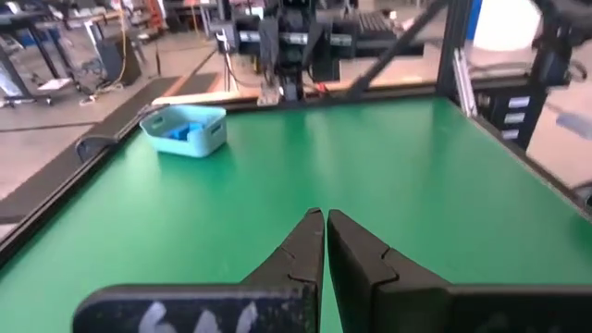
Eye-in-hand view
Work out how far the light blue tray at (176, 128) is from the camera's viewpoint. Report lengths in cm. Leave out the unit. 64.4
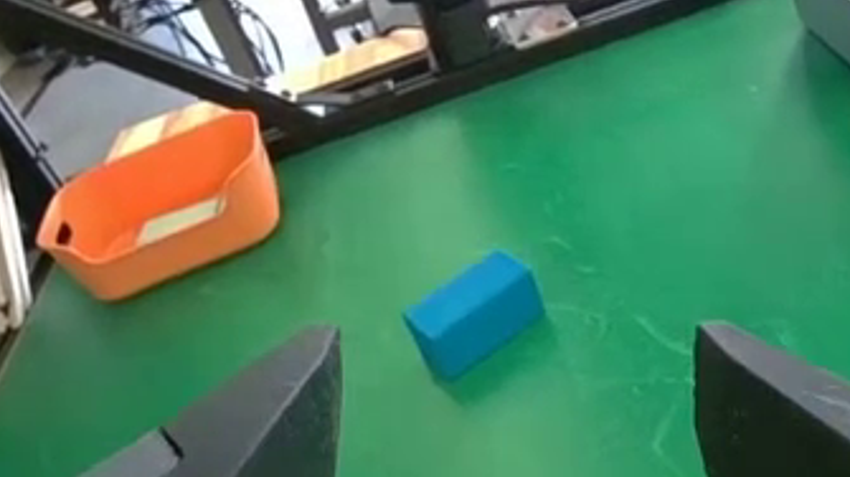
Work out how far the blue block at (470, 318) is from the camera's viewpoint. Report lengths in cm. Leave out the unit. 38.7
